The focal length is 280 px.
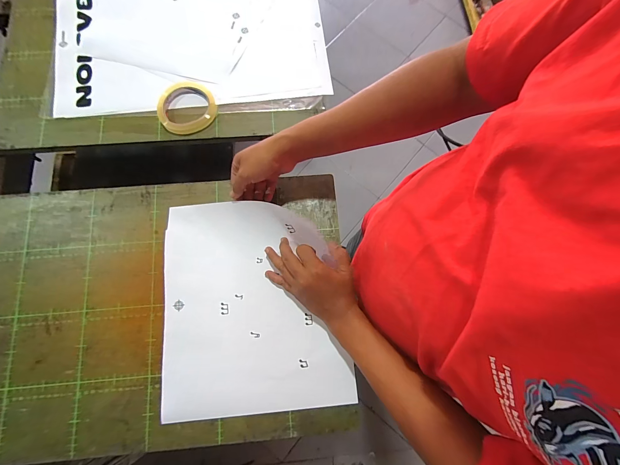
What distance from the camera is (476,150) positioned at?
0.259 m

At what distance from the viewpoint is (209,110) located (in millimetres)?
518

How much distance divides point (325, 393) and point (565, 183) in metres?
0.386

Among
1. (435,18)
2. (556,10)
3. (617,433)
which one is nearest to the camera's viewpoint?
(617,433)

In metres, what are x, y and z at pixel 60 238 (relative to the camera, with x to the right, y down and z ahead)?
(-0.398, 0.010, 0.454)

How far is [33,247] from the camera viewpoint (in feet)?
1.477

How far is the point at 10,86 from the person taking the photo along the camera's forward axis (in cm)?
52.0

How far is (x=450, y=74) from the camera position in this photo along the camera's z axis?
30.9 centimetres

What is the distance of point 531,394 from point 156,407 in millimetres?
449

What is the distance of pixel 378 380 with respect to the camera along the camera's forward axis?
1.165 feet

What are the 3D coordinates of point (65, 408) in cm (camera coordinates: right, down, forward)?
(-34.6, 24.9, 40.3)

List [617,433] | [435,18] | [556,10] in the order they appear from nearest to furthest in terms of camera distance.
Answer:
1. [617,433]
2. [556,10]
3. [435,18]

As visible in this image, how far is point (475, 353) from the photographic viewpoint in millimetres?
221

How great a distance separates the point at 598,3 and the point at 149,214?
21.60 inches

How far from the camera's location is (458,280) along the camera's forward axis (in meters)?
0.243

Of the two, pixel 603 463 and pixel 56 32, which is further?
pixel 56 32

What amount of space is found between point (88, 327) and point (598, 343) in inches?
22.21

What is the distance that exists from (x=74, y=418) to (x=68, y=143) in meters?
0.437

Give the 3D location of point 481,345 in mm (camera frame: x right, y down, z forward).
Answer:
(127, 83, 211)

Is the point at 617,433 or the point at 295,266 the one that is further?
the point at 295,266

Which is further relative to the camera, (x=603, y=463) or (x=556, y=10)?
(x=556, y=10)

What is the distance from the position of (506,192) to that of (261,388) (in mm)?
392

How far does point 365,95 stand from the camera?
0.354m
